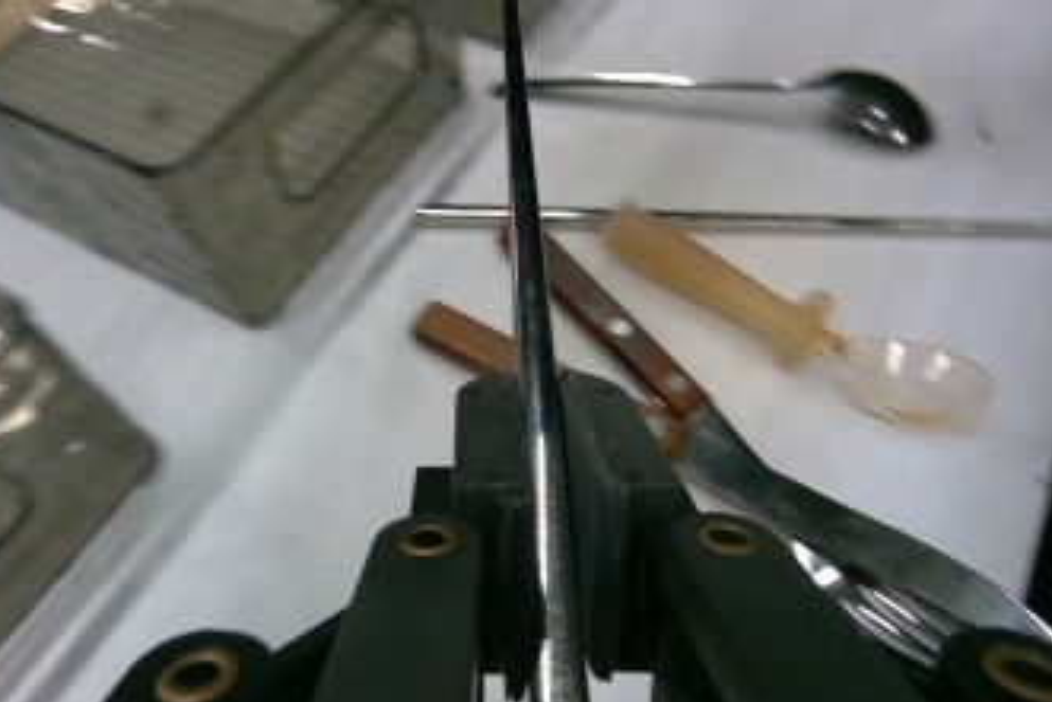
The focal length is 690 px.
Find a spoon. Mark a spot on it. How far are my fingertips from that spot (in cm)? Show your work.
Where the fingertips would meet: at (538, 427), depth ≈ 11.4 cm
Spoon: at (913, 382), depth ≈ 21.4 cm
Ahead = object depth − fingertip depth = 21.4 − 11.4 = 10.0 cm
Right of the fingertips ≈ 12.6 cm
Down from the fingertips ≈ -0.7 cm
Straight-line distance = √(ahead² + right² + down²) = √(10.0² + 12.6² + (-0.7)²) = 16.1 cm
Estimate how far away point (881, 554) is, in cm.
18.4
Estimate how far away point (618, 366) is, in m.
0.23
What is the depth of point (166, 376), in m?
0.25
